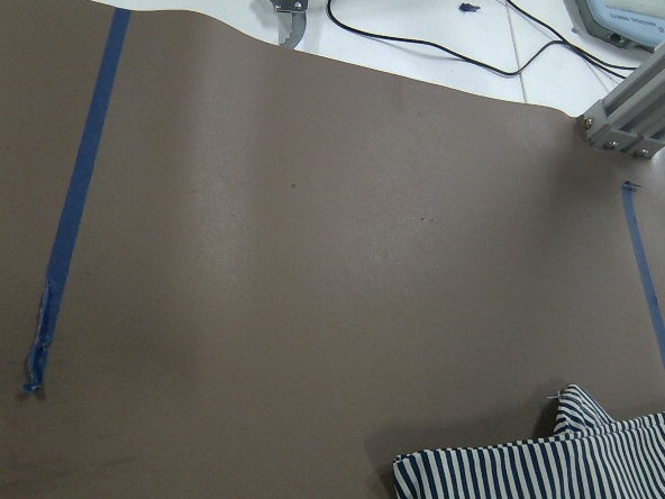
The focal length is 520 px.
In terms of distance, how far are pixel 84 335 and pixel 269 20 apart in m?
0.392

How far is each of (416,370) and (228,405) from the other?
0.362 feet

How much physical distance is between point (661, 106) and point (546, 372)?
224 mm

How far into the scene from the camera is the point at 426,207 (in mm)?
360

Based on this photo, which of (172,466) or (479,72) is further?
(479,72)

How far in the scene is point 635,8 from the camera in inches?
28.34

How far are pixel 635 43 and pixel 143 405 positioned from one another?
761 mm

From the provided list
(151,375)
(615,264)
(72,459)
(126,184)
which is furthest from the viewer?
(615,264)

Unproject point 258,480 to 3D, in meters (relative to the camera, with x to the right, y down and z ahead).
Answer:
(-0.036, 0.114, 0.257)

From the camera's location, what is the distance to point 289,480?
261mm

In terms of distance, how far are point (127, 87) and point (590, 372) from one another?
1.152 ft

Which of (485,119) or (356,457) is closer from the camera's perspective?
(356,457)

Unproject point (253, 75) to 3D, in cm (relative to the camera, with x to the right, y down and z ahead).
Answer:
(-5.4, -12.0, 36.3)

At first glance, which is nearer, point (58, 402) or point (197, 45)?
point (58, 402)

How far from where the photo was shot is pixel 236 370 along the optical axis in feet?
0.907

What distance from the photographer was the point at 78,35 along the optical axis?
335mm

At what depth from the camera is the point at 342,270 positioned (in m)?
0.320

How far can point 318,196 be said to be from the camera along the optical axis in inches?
13.31

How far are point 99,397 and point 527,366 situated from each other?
249mm

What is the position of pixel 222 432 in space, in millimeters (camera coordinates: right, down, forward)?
(-55, 92, 261)

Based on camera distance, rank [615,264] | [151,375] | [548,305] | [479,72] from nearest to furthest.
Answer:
[151,375] → [548,305] → [615,264] → [479,72]

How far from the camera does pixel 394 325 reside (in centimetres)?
31.5

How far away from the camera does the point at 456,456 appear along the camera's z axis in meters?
0.278
